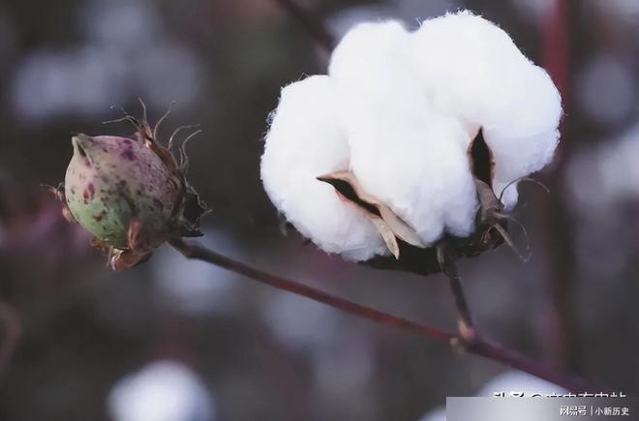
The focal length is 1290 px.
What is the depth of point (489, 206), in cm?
29.4
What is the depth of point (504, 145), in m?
0.295
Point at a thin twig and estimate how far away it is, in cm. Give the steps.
Pixel: (391, 320)
Opposite edges: (170, 242), (600, 390)
Size in pixels = √((600 − 170)² + (390 − 242)²) = 455 px
Actual size ≈ 12.0 cm
Distance = focal length × actual size / size in pixels = 1290 × 12.0 / 455 = 34.0 cm
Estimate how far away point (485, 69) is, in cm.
29.1
